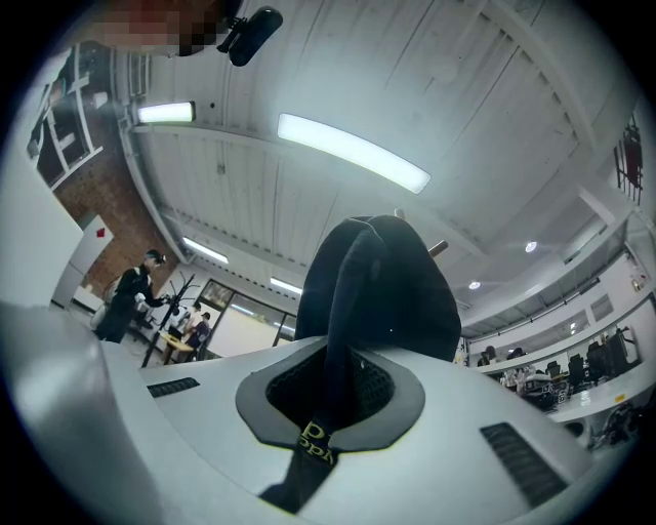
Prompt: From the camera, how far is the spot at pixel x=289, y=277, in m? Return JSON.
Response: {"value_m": 3.16}

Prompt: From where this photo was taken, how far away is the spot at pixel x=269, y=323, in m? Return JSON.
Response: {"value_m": 3.74}

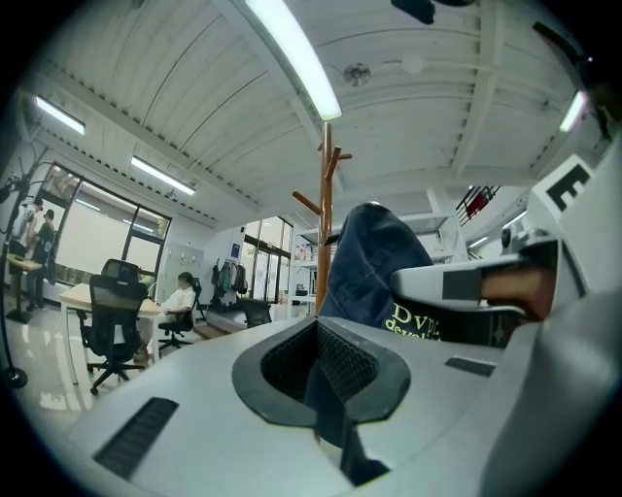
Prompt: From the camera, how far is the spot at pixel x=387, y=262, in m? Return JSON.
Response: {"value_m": 0.13}

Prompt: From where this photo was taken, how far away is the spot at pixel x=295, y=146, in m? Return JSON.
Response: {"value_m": 1.61}

